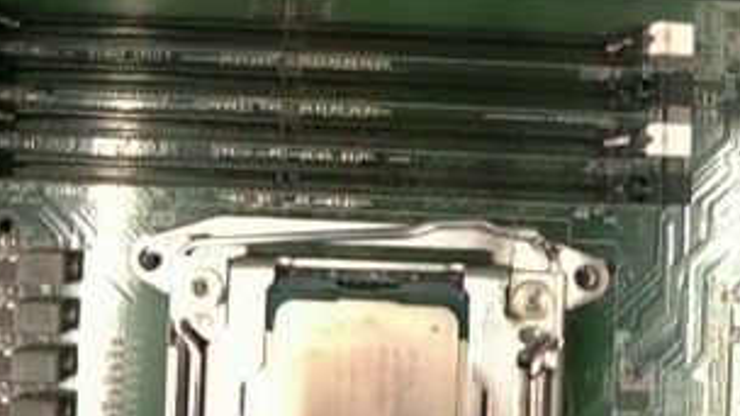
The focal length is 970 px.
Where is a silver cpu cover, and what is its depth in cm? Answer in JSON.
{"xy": [366, 368], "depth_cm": 19.9}
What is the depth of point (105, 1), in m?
0.210
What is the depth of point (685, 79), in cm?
19.6
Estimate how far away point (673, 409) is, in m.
0.208
